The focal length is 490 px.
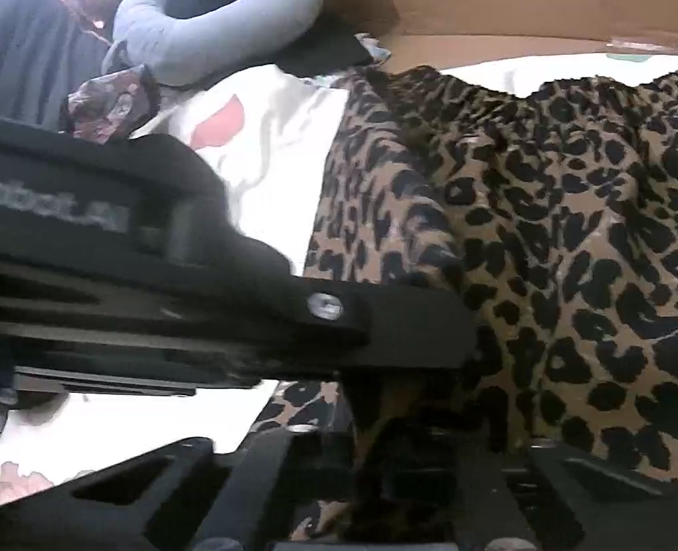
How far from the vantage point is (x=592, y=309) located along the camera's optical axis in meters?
0.179

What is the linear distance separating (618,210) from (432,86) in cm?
19.6

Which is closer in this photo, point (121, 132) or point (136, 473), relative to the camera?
point (136, 473)

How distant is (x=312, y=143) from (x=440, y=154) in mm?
172

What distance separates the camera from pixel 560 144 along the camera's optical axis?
0.258 m

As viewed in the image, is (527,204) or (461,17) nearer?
(527,204)

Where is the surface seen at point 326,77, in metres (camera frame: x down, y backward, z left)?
(-0.229, -0.543, 0.016)

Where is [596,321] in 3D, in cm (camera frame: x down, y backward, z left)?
(1.8, -17.5, -10.1)

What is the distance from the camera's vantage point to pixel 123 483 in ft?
0.227

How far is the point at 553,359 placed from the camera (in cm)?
18.5

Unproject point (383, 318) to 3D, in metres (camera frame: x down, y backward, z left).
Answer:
(0.008, -0.097, -0.009)

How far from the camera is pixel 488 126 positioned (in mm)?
293

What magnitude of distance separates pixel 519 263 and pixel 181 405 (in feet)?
0.740

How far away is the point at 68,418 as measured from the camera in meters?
0.365

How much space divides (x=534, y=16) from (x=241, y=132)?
324 millimetres

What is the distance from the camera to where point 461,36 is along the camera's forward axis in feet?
1.714

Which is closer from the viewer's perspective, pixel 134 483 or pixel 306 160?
pixel 134 483

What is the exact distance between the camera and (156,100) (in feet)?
1.796

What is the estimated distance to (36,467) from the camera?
345 mm

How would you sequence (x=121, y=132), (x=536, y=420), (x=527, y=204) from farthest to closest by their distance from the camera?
(x=121, y=132)
(x=527, y=204)
(x=536, y=420)

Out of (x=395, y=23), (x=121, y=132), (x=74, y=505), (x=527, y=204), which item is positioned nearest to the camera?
(x=74, y=505)

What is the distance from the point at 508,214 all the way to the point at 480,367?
0.096 m

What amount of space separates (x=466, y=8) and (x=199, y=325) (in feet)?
1.800
